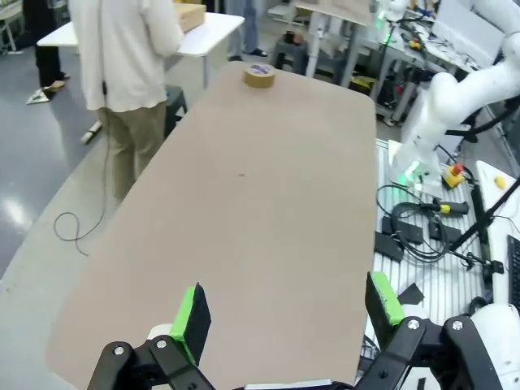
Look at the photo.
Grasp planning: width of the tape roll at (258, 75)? 10.8 centimeters
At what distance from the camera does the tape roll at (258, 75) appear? 95.7 centimeters
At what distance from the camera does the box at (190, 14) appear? 121.5 centimeters
